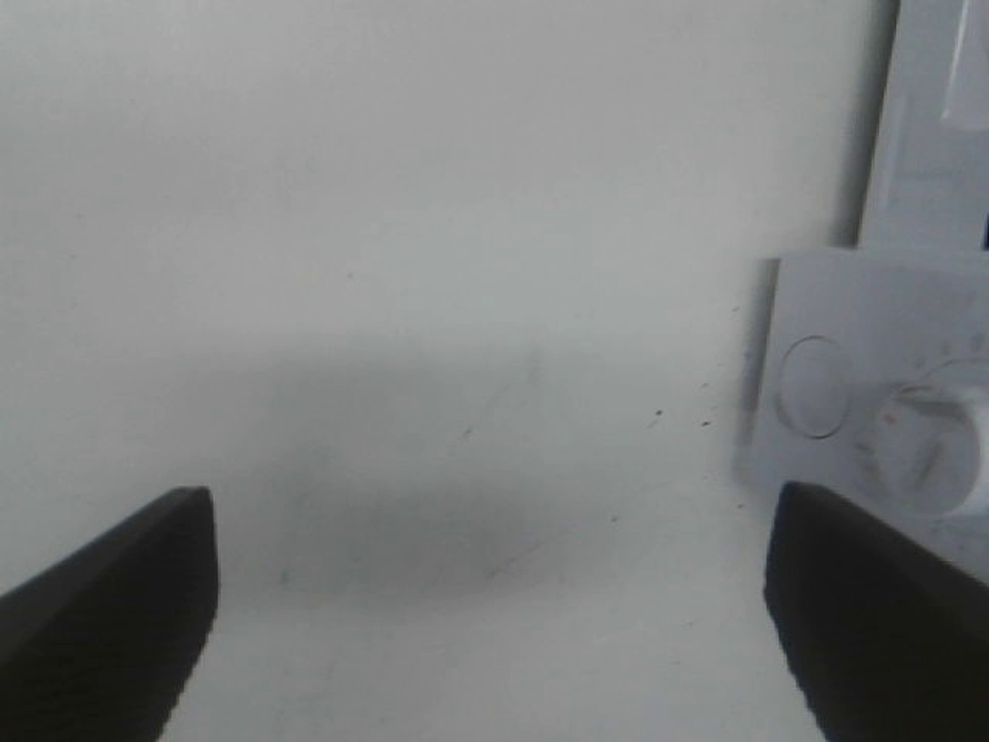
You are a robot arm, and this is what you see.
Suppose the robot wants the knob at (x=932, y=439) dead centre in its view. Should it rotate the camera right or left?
right
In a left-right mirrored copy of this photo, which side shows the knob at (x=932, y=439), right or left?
left
